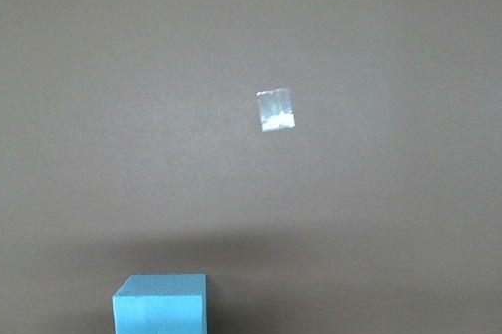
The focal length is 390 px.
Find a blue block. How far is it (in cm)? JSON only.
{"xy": [157, 308], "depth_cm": 25.0}
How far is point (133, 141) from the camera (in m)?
0.30
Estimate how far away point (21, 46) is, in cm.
29.3
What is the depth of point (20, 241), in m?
0.31
